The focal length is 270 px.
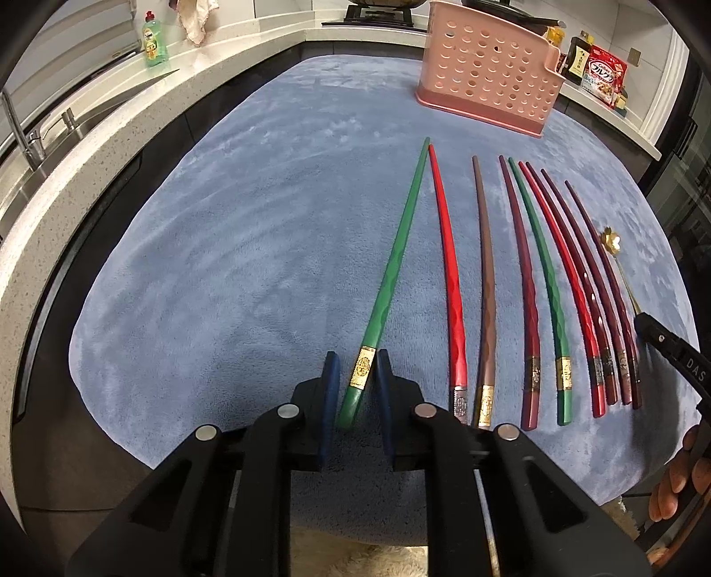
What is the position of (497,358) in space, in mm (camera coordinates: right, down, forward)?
(74, 37, 127)

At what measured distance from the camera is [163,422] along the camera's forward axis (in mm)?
101

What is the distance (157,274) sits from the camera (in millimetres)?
142

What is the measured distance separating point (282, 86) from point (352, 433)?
1.350 feet

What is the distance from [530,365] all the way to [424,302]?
2.75 inches

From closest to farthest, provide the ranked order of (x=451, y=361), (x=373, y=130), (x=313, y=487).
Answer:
(x=313, y=487), (x=451, y=361), (x=373, y=130)

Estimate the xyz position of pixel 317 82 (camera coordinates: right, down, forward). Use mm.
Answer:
(-55, -292, 306)

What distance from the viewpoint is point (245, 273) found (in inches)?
5.72

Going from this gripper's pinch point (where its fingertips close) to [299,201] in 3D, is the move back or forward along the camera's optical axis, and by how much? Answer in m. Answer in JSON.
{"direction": "forward", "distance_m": 0.043}

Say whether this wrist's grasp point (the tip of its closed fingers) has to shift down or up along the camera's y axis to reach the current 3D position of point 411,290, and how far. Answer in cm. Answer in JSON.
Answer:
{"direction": "up", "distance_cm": 3.4}

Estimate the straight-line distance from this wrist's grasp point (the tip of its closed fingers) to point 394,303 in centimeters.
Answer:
3.5

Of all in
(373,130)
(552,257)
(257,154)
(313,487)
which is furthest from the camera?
(373,130)

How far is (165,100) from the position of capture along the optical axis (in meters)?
0.199

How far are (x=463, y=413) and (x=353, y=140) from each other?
222 millimetres

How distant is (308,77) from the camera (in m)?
0.323

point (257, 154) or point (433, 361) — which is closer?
point (433, 361)

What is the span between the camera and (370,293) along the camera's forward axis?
142mm

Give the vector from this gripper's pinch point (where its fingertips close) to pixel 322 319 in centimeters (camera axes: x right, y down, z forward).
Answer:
(-1.6, -1.9, 0.4)

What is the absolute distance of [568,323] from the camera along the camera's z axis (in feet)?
0.450

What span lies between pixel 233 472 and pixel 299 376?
0.062 meters

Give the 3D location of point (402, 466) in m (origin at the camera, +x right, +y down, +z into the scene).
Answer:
(0.013, 0.049, 0.063)

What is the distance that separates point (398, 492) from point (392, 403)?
0.176 ft

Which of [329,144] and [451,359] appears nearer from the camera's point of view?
[451,359]

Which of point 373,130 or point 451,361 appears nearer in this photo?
point 451,361

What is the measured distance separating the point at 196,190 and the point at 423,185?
178 millimetres

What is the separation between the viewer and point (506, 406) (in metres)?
0.114

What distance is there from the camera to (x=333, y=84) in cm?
30.3
